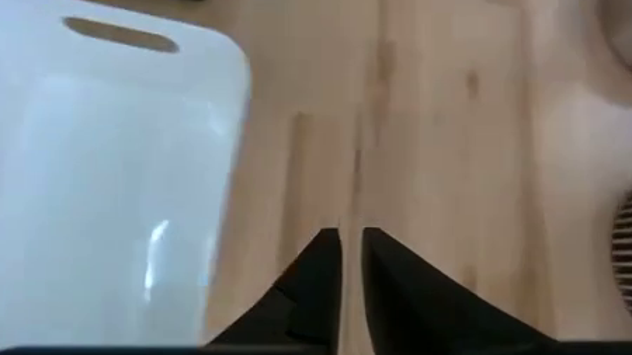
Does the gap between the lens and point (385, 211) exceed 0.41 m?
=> No
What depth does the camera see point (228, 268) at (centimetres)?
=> 27.1 cm from the camera.
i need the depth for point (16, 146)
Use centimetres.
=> 26.0 cm.
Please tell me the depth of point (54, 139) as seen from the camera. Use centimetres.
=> About 26.5 cm from the camera.
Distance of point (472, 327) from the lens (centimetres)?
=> It's about 6.1 cm away.
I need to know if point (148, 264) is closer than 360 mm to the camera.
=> Yes
